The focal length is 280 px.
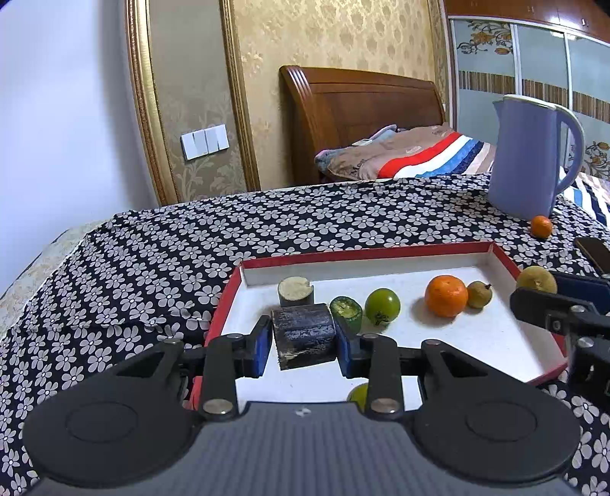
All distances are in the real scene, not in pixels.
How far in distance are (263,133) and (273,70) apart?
0.29 meters

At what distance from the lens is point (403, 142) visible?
4.305ft

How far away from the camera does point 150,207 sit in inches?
35.57

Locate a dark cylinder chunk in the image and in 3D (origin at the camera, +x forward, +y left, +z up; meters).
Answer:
[303,334], at (0.128, -0.001, -0.037)

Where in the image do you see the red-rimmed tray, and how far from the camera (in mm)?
[366,255], 313 mm

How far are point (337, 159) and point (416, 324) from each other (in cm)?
95.4

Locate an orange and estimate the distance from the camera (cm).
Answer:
[446,296], 24.3 cm

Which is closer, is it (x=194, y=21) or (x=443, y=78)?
(x=194, y=21)

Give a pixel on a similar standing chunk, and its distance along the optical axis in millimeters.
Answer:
[296, 292], 266 millimeters

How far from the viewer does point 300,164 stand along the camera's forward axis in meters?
1.22

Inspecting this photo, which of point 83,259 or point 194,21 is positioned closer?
point 83,259

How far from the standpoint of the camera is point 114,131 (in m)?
0.73

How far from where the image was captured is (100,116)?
670 mm

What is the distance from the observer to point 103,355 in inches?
9.82

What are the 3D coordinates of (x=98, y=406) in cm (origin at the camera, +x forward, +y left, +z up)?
(5.0, 5.1, -3.8)

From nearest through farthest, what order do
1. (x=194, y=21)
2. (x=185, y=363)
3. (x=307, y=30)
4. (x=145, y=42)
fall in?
1. (x=185, y=363)
2. (x=145, y=42)
3. (x=194, y=21)
4. (x=307, y=30)

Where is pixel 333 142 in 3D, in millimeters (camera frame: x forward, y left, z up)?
(1216, -139, 501)

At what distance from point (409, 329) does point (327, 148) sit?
1081mm

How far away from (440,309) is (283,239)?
10.00 inches

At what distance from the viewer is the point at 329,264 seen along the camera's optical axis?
31.7 centimetres

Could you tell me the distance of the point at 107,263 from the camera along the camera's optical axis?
16.73 inches

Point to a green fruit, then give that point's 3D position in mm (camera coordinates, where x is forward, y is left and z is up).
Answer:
(382,306), at (247, -72, -47)
